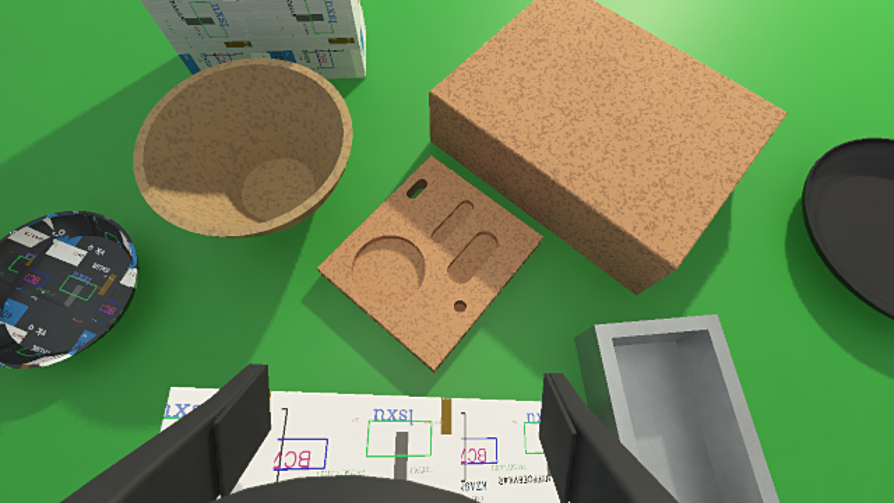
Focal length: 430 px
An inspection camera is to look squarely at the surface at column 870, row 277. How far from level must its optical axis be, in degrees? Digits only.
90
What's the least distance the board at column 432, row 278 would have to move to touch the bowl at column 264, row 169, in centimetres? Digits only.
2.4
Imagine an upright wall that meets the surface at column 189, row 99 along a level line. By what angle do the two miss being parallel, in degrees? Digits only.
21
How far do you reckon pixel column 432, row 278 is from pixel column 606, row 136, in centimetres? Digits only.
13.0
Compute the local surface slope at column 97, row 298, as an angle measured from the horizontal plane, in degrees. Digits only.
0
